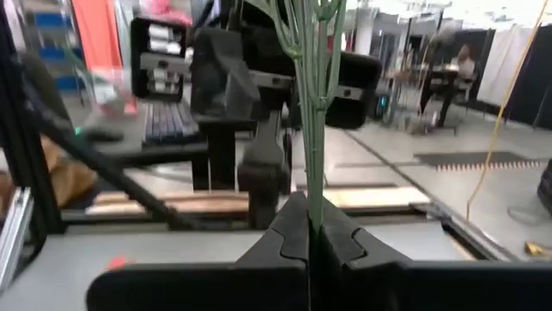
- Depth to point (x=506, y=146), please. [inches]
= 155.3
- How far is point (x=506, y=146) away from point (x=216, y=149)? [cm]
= 466.3
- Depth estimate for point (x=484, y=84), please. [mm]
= 4455
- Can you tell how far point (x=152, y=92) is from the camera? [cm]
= 19.6
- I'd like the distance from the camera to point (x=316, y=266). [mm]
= 82
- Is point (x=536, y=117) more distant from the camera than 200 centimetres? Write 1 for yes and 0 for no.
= 1
